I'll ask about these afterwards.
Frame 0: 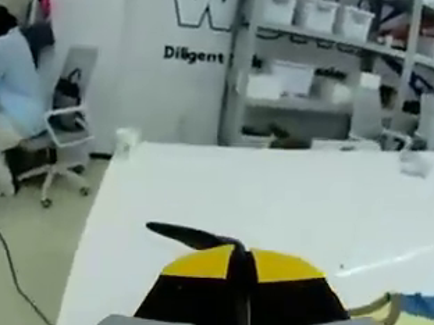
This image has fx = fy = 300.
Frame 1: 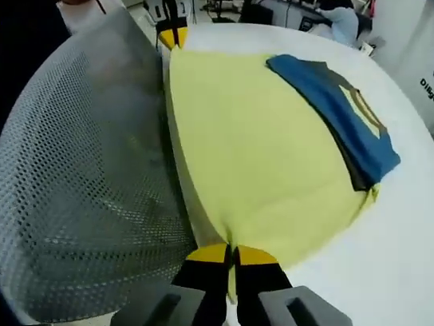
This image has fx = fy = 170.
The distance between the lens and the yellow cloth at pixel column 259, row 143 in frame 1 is 0.20m.
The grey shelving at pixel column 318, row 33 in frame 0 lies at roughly 1.89m from the camera.
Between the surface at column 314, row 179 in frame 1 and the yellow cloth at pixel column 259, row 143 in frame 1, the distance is 0.08m.
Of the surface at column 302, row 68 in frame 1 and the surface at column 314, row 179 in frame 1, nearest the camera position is the surface at column 314, row 179 in frame 1.
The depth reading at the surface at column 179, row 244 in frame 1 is 0.15m.
